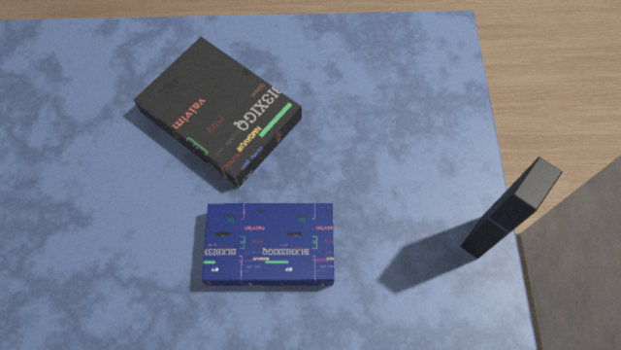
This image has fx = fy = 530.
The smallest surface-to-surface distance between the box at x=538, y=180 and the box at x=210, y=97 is 15.8cm.
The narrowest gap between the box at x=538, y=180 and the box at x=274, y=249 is 9.4cm.
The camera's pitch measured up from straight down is 23 degrees.
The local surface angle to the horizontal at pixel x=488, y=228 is 90 degrees.
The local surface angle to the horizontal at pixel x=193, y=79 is 0 degrees.
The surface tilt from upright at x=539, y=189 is 90 degrees.
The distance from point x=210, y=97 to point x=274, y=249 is 13.2cm.
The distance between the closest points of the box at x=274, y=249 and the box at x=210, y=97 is 1.9cm.
